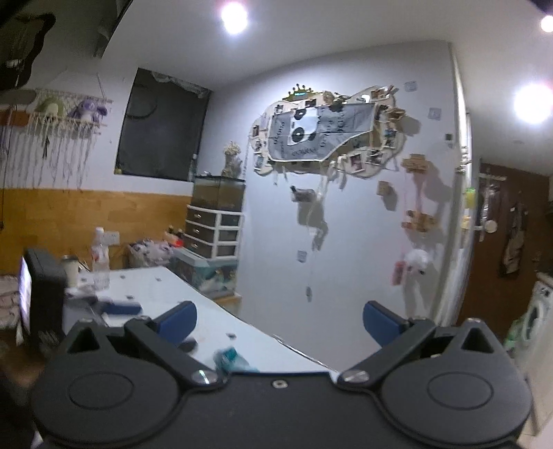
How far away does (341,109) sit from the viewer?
3.608ft

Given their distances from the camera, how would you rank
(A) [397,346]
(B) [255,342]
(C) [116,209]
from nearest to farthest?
(A) [397,346] < (B) [255,342] < (C) [116,209]

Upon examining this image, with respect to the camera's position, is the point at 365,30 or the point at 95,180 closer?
the point at 365,30

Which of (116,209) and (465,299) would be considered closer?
(116,209)

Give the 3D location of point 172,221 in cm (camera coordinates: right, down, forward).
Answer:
(-81.2, -13.5, 176.6)

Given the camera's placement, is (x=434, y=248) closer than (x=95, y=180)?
Yes

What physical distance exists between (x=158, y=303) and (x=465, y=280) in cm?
287.0

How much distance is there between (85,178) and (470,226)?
3.303m

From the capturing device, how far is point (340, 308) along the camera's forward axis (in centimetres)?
114.6

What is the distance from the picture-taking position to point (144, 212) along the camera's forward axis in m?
1.592

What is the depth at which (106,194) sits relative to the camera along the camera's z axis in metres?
1.356

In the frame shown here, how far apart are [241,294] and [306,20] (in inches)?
62.81

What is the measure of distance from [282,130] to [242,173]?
1.299ft

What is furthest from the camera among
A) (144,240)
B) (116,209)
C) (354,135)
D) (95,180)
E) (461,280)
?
(461,280)

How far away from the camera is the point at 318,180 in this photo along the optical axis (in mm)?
1214

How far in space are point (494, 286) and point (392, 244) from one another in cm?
226.4

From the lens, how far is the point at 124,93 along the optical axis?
1.274 m

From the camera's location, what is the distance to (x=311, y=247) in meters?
1.251

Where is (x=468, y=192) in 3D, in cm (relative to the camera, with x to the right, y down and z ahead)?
(92.2, -23.3, 102.3)

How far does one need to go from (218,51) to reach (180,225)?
4.107 ft

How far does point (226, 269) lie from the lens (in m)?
1.553

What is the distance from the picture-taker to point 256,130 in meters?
1.483

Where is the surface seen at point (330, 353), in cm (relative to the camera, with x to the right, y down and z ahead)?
(23.7, 56.4, 117.5)
